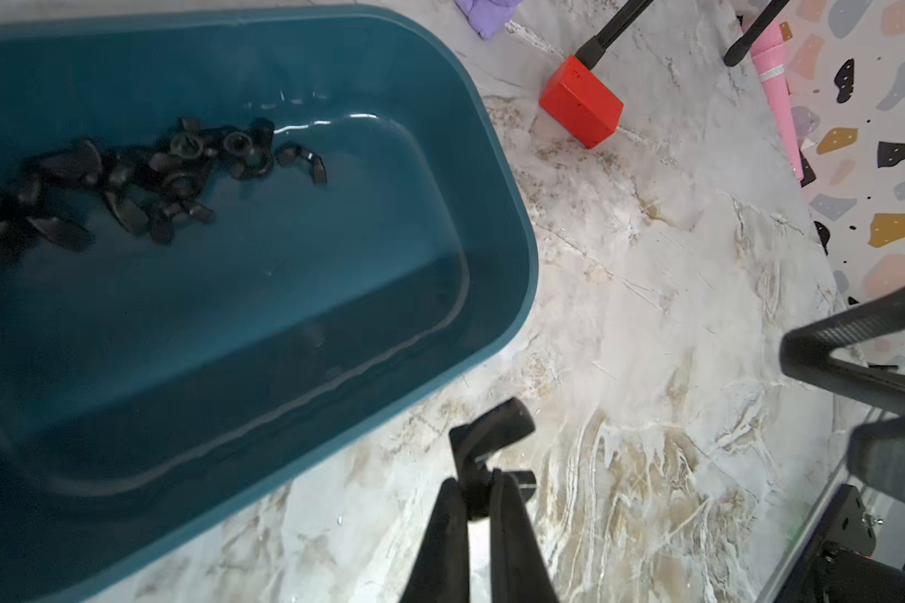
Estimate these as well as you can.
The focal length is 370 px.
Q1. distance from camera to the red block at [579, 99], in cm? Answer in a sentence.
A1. The camera is separated from the red block at [579, 99] by 27.1 cm.

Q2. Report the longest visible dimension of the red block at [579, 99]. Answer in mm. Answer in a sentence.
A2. The object referred to as the red block at [579, 99] is roughly 60 mm long.

